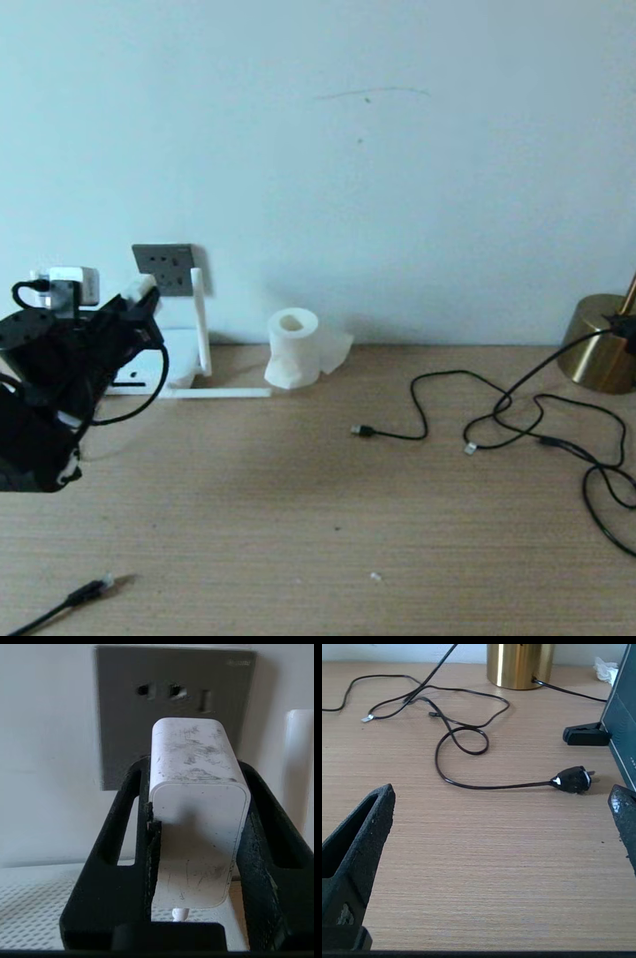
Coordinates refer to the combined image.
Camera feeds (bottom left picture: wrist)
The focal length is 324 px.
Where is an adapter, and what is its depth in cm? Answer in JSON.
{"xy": [195, 799], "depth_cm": 9.5}
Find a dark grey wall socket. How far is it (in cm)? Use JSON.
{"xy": [172, 700], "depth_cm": 18.7}
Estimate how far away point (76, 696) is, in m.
0.189
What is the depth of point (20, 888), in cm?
23.4
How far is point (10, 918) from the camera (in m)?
0.218
